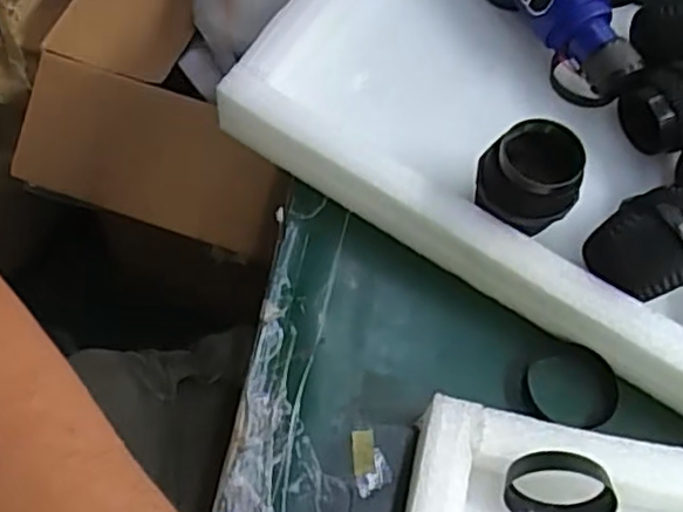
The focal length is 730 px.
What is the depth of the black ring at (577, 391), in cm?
37.1
